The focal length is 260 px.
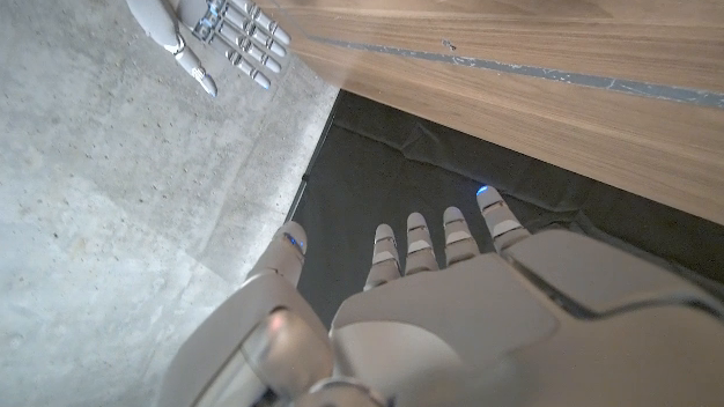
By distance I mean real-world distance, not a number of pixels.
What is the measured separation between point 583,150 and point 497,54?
22.7 cm

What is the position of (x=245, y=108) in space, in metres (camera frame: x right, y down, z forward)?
(-0.377, -0.283, 0.832)

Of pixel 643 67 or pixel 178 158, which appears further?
pixel 178 158

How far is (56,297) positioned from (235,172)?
60.5 cm

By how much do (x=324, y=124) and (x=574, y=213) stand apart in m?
0.818

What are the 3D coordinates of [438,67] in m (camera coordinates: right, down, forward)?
(0.150, -0.244, 0.513)

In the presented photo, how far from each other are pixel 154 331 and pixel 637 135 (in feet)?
4.740

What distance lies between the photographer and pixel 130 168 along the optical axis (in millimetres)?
724

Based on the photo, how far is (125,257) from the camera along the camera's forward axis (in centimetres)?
81.2

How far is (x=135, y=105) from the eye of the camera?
67.6cm

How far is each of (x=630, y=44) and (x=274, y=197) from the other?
0.997m

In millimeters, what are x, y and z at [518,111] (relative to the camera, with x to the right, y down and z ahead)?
(277, -149, 464)

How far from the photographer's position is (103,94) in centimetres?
63.3

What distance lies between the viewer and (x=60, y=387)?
0.869 metres

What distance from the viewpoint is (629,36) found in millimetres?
234

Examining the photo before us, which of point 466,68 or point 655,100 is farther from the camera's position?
point 466,68

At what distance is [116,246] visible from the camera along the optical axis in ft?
2.568

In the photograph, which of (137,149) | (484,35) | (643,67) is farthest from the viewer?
(137,149)

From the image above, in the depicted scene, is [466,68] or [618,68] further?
[466,68]

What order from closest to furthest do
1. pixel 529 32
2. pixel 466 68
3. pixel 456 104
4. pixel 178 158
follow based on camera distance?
1. pixel 529 32
2. pixel 466 68
3. pixel 456 104
4. pixel 178 158

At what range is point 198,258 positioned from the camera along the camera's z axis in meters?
0.961

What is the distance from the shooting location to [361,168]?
824 mm

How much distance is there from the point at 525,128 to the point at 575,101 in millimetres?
158
